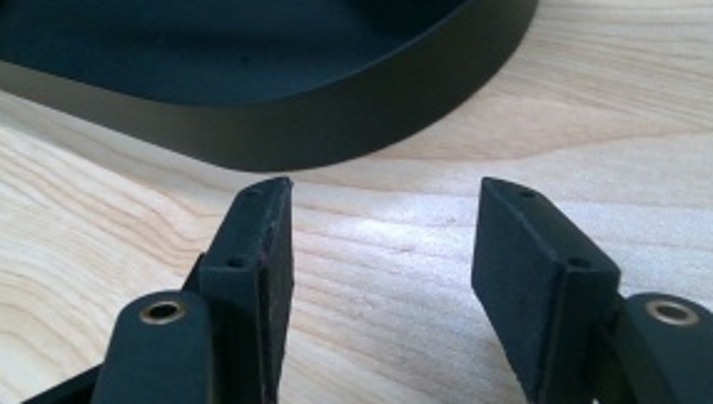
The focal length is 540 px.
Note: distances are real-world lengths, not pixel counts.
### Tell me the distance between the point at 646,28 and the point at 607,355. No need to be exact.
Straight line: 12 centimeters.

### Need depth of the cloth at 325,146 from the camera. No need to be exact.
No cloth in view, so I can't say.

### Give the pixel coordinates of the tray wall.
287,130

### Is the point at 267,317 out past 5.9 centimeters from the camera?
yes

